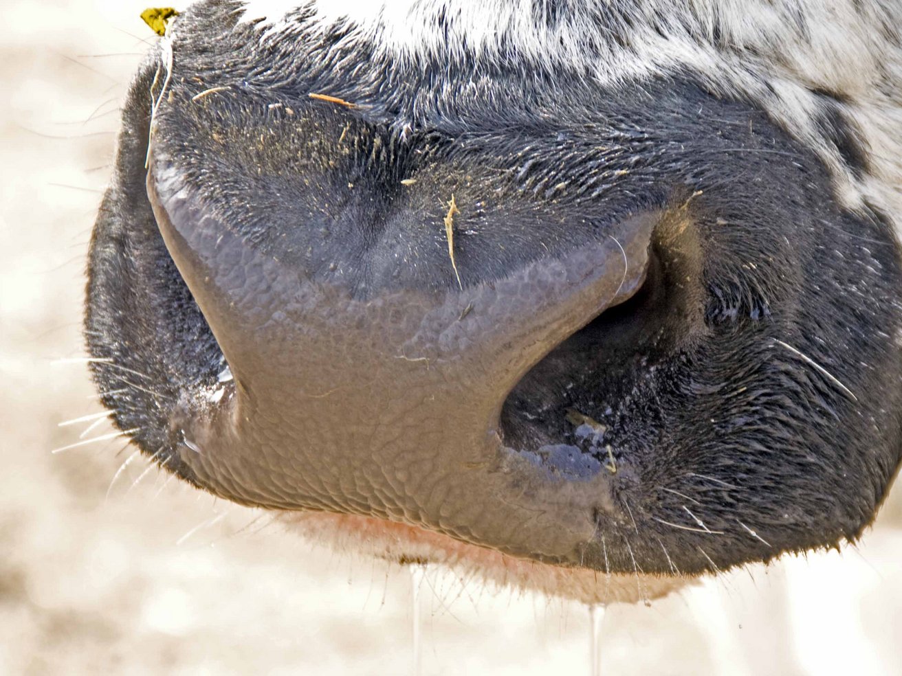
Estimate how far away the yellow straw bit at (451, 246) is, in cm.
215.3
